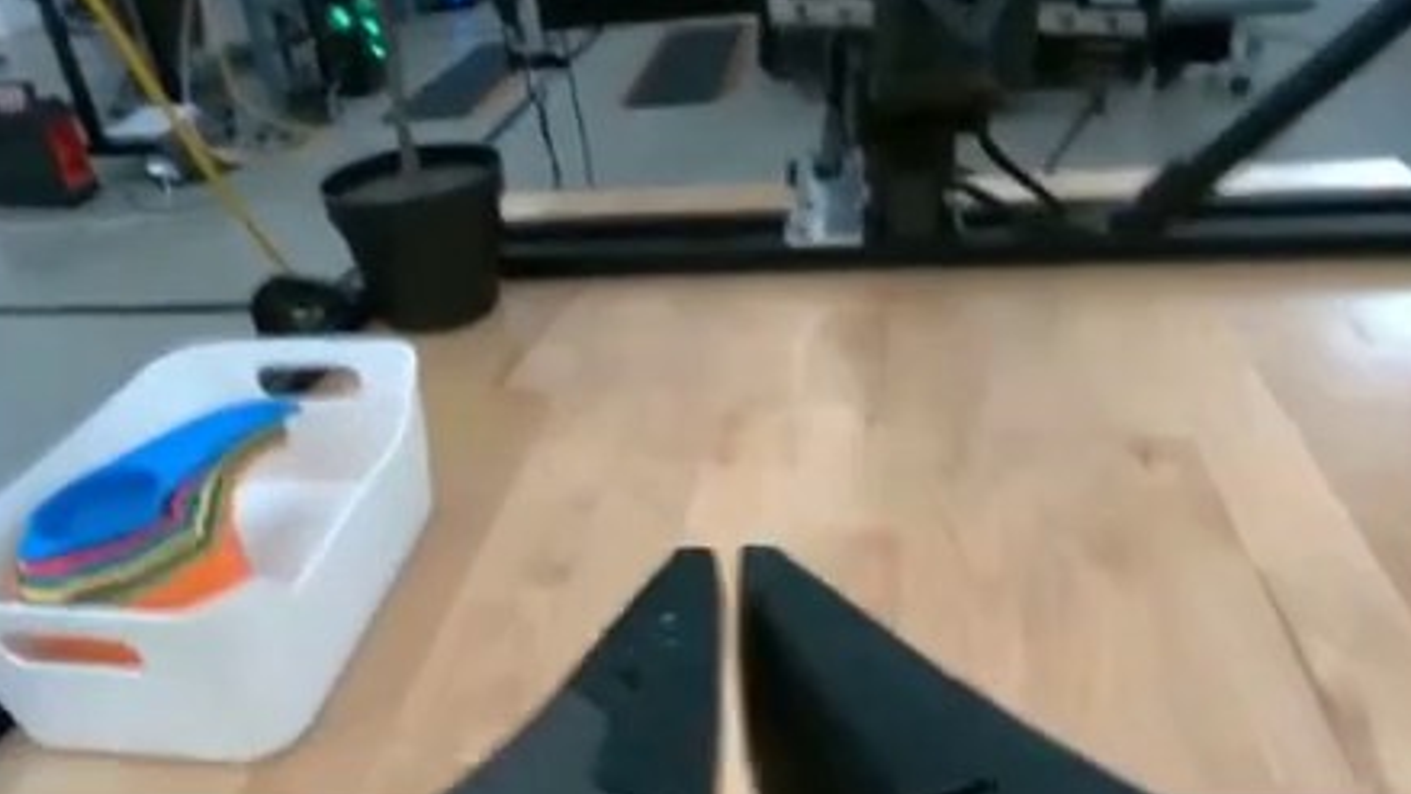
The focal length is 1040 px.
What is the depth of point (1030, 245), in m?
0.685
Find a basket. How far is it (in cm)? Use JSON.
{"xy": [200, 683], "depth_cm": 36.5}
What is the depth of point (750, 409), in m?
0.574
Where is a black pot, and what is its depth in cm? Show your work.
Position in the image: (422, 223)
Edges: (349, 245), (500, 232)
Apparent size = sqrt((500 - 349)**2 + (245 - 232)**2) = 152 px
Physical size ~ 9.7 cm
Depth = focal length * physical size / apparent size = 1040 * 9.7 / 152 = 66.4 cm
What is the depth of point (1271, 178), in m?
0.771
